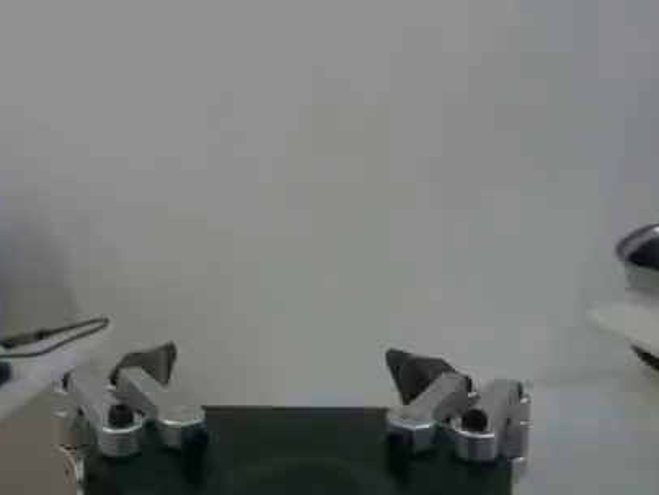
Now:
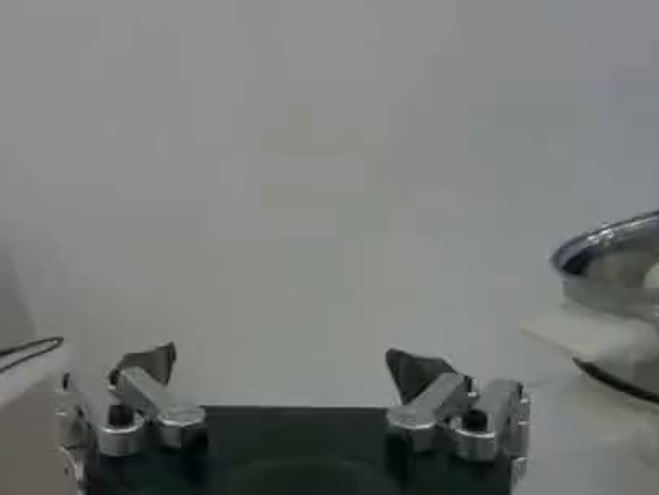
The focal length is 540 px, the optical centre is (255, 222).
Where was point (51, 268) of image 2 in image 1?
[95, 252]
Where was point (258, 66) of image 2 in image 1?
[304, 51]
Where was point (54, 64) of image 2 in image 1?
[101, 50]
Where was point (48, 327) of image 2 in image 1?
[94, 309]
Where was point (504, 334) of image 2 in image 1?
[554, 327]
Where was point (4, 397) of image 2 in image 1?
[53, 375]
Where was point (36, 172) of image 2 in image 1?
[82, 157]
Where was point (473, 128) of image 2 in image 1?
[527, 115]
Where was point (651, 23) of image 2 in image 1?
out of view
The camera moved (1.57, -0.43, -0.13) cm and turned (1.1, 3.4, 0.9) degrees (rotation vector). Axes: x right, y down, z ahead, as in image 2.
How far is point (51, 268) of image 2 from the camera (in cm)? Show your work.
In image 1: (95, 252)
Lens distortion: small
Without the rotation = (95, 252) rotated by (-1.1, -3.4, -0.9) degrees = (60, 266)
Parallax in x = 60 - 51 = 9 px, too small to triangulate
Estimated depth ≈ 83.1 cm
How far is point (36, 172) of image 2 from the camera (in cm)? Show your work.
In image 1: (82, 157)
Lens distortion: small
Without the rotation = (82, 157) rotated by (-1.1, -3.4, -0.9) degrees = (45, 169)
Parallax in x = 45 - 36 = 9 px, too small to triangulate
Estimated depth ≈ 82.2 cm
